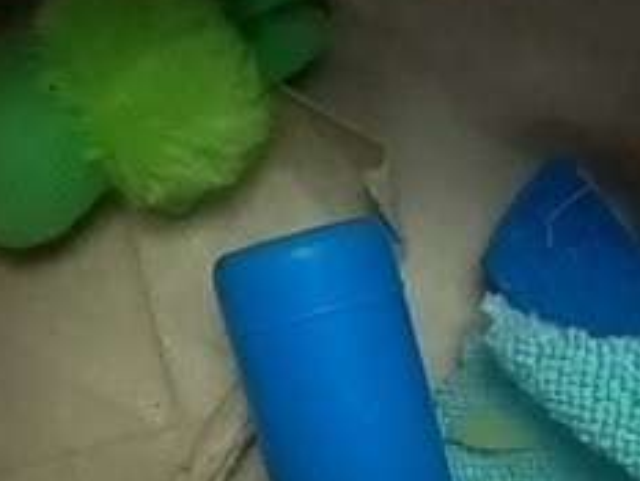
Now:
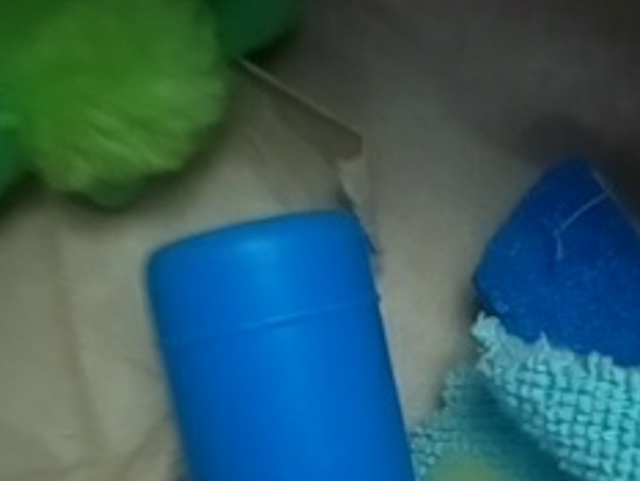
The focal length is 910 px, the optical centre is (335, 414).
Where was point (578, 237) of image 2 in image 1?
[569, 220]
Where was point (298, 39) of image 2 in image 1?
[327, 60]
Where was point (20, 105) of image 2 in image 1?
[105, 142]
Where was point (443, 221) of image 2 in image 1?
[458, 209]
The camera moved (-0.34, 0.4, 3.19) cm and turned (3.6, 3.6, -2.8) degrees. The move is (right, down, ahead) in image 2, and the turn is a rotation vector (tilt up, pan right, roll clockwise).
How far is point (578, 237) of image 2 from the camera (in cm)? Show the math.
Same point in image 1: (569, 220)
Lens distortion: small
Without the rotation = (569, 220) rotated by (-3.6, -3.6, 2.8) degrees = (514, 291)
Disparity in x = 514 - 578 = -64 px
Pixels from centre = 514 - 335 = 179 px
Depth = (focal length × move right - pixels from centre × move ahead) / disparity = (910 × (-0.34) - 179 × 3.19) / (-64) = (-309.4 - 571.01) / (-64) = -880.41 / (-64) = 13.8 cm
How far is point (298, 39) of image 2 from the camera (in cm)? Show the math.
Same point in image 1: (327, 60)
Lens distortion: small
Without the rotation = (327, 60) rotated by (-3.6, -3.6, 2.8) degrees = (286, 122)
Disparity in y = 122 - 39 = 83 px
Pixels from centre = 122 - 414 = -292 px
Depth = (focal length × move down - pixels from centre × move ahead) / disparity = (910 × 0.4 - (-292) × 3.19) / 83 = (364 - (-931.48)) / 83 = 1295.48 / 83 = 15.6 cm
